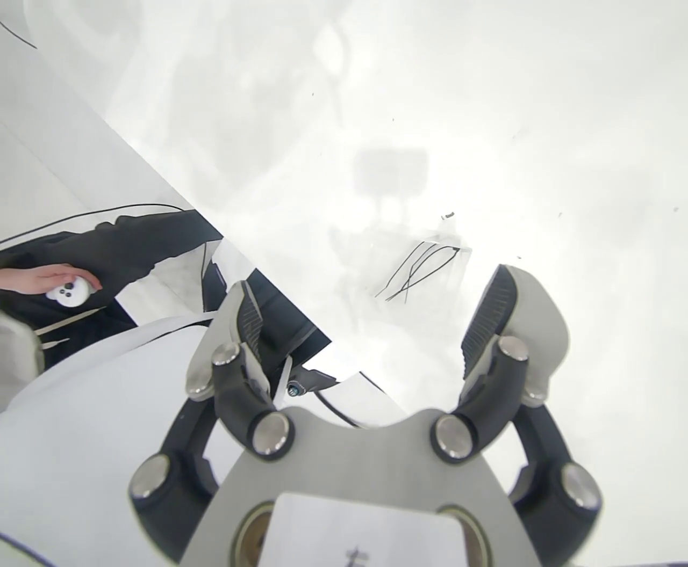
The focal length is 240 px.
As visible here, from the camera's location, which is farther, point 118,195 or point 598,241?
point 118,195

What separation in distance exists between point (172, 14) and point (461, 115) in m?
0.29

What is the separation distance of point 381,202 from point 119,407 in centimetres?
28.5

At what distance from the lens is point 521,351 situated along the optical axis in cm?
7.3

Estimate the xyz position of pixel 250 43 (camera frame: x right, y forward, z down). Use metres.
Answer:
(-0.105, 0.220, -0.204)

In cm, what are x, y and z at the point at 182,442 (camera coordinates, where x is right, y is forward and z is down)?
(-5.2, 6.9, 5.1)

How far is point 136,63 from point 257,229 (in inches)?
8.05

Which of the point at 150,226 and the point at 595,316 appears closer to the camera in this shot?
the point at 595,316

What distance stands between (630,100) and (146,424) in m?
0.46

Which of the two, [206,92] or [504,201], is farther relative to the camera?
[206,92]

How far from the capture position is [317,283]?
0.29m

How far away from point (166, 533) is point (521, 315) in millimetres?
112

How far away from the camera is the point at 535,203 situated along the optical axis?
210 mm

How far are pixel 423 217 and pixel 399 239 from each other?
33mm

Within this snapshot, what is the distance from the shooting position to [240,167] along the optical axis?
262 mm

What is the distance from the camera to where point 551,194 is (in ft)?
0.67

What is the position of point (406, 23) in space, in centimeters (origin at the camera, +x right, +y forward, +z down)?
(3.3, 19.1, -19.2)

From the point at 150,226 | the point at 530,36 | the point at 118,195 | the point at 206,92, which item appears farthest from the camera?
the point at 118,195

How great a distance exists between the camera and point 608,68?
17.2 centimetres

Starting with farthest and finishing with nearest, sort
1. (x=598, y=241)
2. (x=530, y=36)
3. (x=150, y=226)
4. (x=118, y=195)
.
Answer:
(x=118, y=195)
(x=150, y=226)
(x=598, y=241)
(x=530, y=36)

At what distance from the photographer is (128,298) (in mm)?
1365

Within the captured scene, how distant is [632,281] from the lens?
0.693ft

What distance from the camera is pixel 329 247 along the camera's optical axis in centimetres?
27.0
